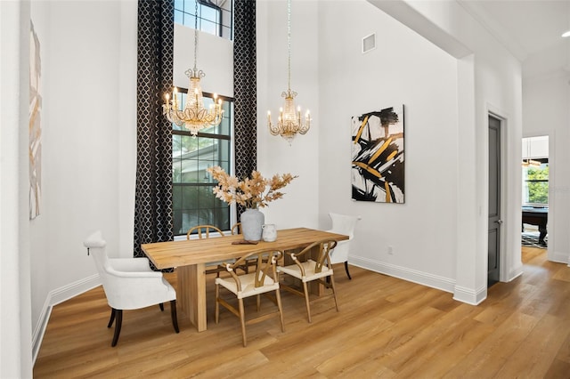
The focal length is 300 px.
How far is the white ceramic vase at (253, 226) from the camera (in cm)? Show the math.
Opposite edges: (252, 208), (252, 241)
Physical size ≈ 36.8 cm
Size in pixels = 241 - 208 = 33 px
Distance = focal length × physical size / size in pixels = 300 × 36.8 / 33 = 334.5 cm
